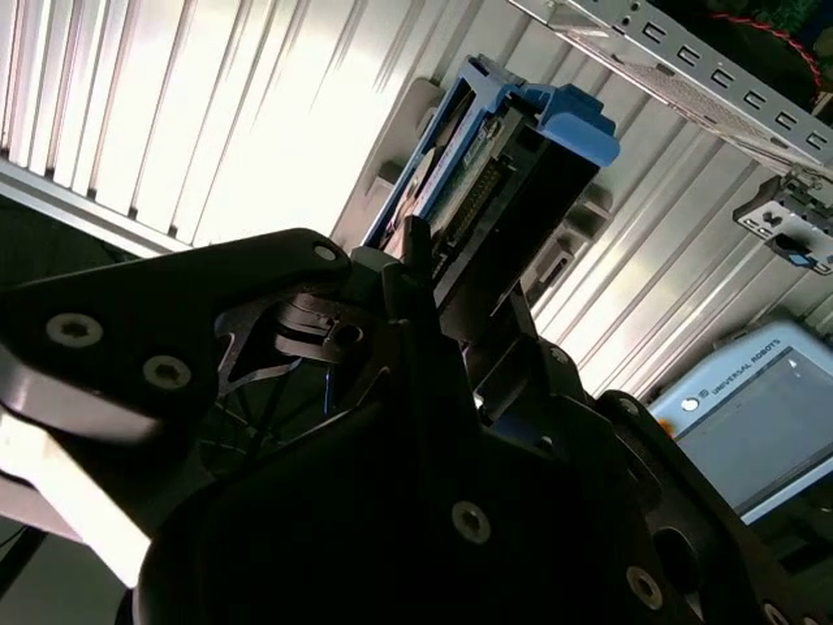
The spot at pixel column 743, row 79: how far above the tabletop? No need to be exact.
18cm
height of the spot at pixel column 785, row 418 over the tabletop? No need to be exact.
3cm
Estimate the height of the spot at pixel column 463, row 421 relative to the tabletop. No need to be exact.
40cm
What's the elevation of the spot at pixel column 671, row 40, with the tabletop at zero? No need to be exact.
17cm
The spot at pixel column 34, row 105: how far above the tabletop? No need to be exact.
0cm
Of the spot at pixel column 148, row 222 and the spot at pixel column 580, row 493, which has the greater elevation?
the spot at pixel column 580, row 493
